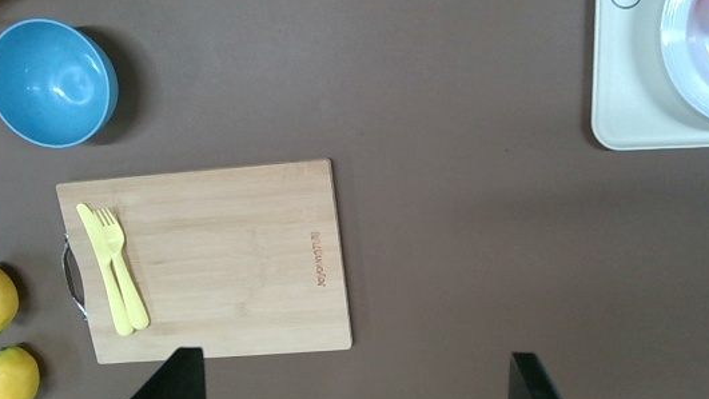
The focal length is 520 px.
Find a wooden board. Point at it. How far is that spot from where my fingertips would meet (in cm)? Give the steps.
Where the fingertips would meet: pixel (357, 381), depth ≈ 16.4 cm
Wooden board: pixel (232, 252), depth ≈ 62.1 cm
Forward = object depth - fingertip depth = 62.1 - 16.4 = 45.7 cm
Right of the fingertips ≈ -17.8 cm
Down from the fingertips ≈ 1.8 cm
Total distance = √(forward² + right² + down²) = √(45.7² + (-17.8)² + 1.8²) = 49.1 cm
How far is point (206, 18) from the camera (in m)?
0.578
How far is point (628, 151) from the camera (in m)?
0.593
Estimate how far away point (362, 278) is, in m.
0.636
